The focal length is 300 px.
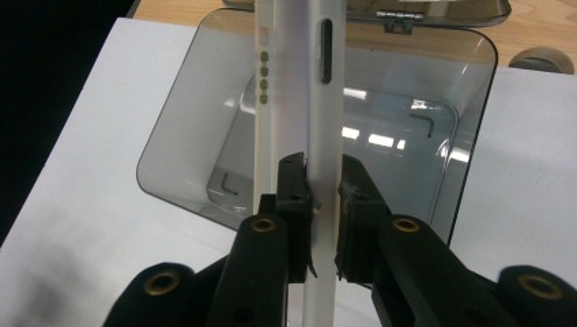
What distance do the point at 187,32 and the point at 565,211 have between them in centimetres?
44.6

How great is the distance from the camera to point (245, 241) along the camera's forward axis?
0.07 m

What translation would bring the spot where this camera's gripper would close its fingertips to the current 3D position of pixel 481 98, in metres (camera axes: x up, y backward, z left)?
(0.047, -0.072, -0.113)

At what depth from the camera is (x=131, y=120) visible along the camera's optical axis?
15.40 inches

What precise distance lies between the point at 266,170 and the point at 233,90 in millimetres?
204

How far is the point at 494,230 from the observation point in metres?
0.24

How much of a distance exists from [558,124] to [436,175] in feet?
0.34

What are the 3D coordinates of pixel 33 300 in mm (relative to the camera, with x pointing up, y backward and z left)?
(-170, -365, 316)

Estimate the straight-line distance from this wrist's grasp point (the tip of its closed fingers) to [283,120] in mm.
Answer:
68

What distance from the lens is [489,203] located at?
0.24 m

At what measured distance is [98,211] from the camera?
1.212 ft

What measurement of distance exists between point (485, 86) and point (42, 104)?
641 mm

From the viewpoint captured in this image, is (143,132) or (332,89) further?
(143,132)

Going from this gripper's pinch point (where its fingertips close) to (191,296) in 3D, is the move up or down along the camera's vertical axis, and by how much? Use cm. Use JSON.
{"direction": "down", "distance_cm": 1.8}

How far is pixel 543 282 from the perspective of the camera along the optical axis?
0.187ft

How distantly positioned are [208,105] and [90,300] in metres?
0.27

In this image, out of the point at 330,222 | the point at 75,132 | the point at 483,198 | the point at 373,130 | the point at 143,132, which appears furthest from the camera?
the point at 75,132

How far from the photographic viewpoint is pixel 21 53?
47.5cm

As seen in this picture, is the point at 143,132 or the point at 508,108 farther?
the point at 143,132

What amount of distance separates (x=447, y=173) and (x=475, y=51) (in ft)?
0.33

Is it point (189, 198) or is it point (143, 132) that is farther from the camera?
point (143, 132)

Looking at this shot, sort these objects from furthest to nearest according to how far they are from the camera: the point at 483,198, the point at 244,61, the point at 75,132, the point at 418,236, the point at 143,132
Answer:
the point at 75,132, the point at 143,132, the point at 244,61, the point at 483,198, the point at 418,236

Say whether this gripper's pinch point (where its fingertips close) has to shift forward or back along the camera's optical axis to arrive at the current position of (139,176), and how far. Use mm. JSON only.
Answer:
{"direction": "forward", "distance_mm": 125}

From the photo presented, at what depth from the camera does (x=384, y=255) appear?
0.225 feet

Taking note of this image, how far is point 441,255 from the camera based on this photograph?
0.06 m

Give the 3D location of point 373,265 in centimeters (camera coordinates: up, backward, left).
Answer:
(-2.7, -7.7, -2.2)

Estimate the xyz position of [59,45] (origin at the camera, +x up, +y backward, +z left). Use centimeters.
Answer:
(20.6, -51.5, 40.2)
